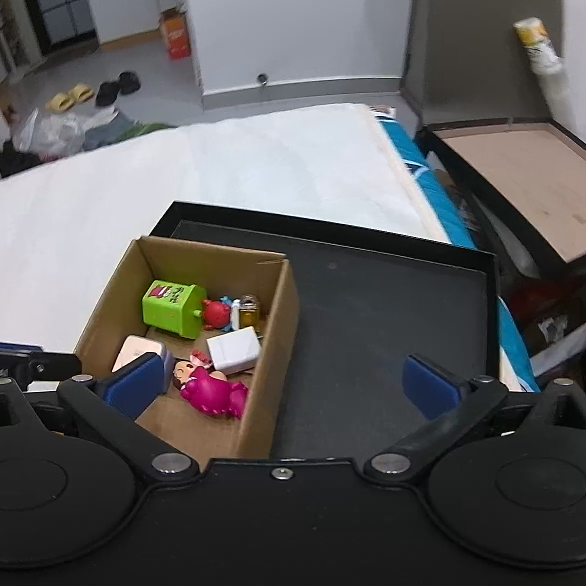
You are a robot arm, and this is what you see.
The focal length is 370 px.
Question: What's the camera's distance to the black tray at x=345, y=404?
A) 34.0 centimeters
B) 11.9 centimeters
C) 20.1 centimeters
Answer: A) 34.0 centimeters

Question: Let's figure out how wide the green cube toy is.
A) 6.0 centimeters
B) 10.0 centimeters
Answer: A) 6.0 centimeters

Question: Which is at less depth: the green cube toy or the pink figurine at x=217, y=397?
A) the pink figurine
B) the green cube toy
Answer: A) the pink figurine

